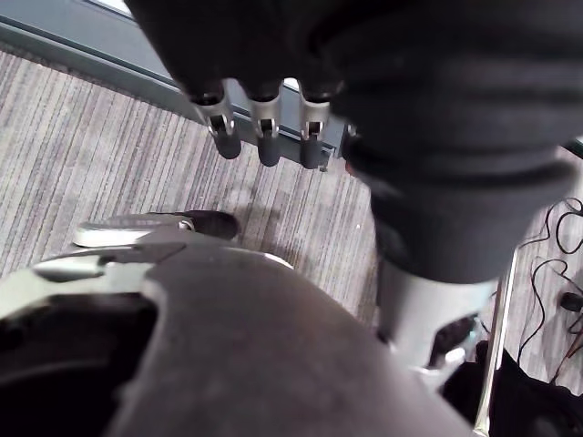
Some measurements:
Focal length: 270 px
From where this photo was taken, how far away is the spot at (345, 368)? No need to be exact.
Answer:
~3 in
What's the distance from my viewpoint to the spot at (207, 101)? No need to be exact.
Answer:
~5 in
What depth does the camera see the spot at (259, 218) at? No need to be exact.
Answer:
~23 in
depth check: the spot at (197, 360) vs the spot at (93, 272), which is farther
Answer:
the spot at (93, 272)
